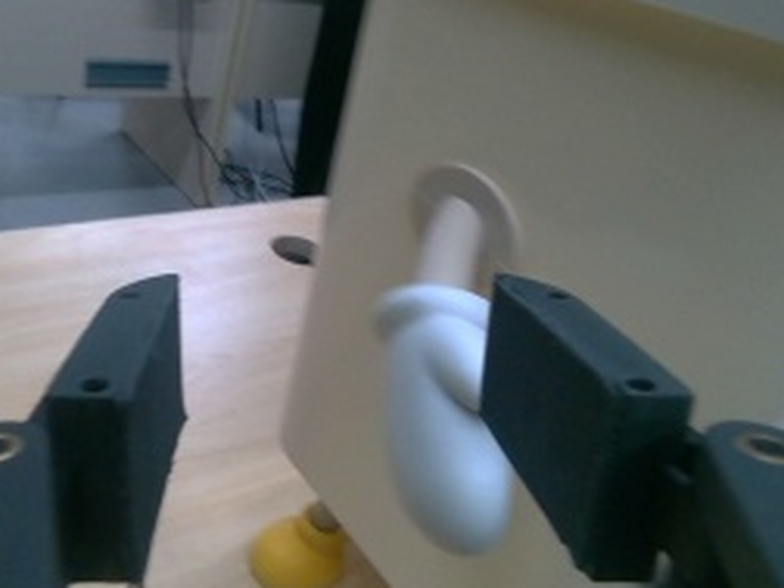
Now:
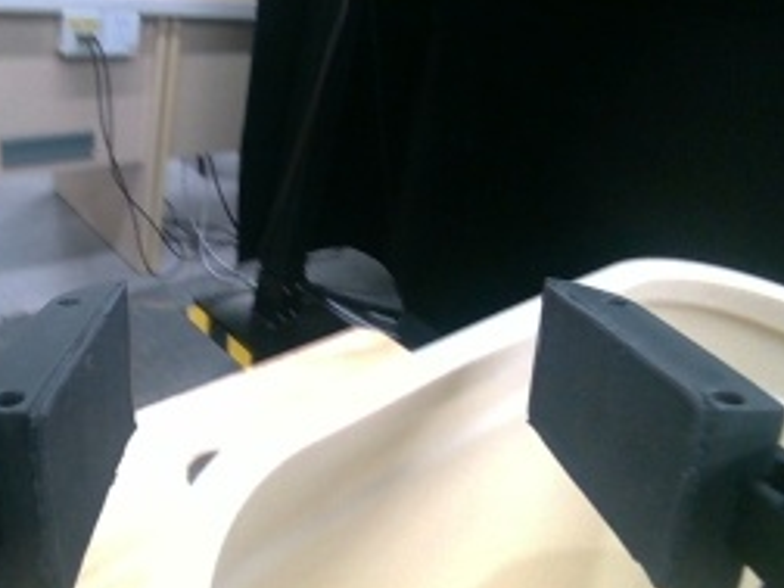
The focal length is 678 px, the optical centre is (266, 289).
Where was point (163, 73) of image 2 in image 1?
[238, 13]
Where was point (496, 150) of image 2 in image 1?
hidden
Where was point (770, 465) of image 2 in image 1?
on the gripper
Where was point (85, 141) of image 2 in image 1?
[162, 70]
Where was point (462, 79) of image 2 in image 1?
hidden
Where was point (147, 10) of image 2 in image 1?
out of view
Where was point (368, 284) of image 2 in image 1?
hidden
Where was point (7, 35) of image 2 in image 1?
out of view
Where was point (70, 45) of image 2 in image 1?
out of view
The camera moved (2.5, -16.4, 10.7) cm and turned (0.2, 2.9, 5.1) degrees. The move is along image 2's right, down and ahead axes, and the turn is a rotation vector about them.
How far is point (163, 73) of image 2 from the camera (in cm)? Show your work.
In image 1: (238, 13)
Lens distortion: small
Without the rotation = (238, 13) rotated by (-0.2, -2.9, -5.1) degrees = (179, 20)
Shift in y = 20 - 73 = -53 px
Pixels from centre = 20 - 289 = -269 px
Depth = (focal length * move down - pixels from centre * move ahead) / shift = (678 * (-16.4) - (-269) * 10.7) / (-53) = (-11119.2 - (-2878.3)) / (-53) = -8240.9 / (-53) = 155.5 cm
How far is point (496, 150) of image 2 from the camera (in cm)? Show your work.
In image 1: hidden, so can't triangulate
Estimated depth ~ 134.1 cm
